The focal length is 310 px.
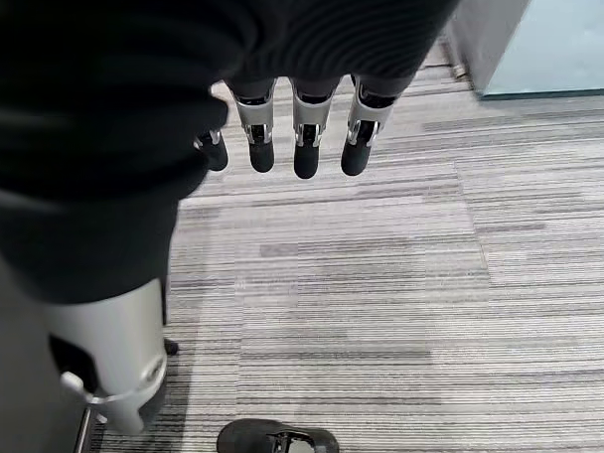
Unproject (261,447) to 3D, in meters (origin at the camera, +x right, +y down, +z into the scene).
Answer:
(-0.058, 0.317, 0.430)

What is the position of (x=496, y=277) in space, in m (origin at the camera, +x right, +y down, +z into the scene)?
(0.344, 0.092, 0.575)

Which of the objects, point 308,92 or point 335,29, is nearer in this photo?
point 335,29

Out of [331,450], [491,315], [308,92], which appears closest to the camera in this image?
[308,92]

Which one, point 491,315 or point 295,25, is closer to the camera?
point 295,25

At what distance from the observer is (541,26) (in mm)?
638

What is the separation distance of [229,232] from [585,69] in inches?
33.37

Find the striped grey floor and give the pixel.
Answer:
(377, 288)

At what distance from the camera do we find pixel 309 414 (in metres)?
0.48

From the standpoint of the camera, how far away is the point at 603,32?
641mm

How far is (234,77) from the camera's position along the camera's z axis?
0.308ft

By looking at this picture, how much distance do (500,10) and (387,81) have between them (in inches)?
31.89

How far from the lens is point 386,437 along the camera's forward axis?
1.515 feet

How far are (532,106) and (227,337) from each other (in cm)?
84.9

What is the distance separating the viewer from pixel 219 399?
499 millimetres

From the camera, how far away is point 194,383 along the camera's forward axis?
51.3cm

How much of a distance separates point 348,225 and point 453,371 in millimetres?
313

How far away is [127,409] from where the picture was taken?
2.94 inches
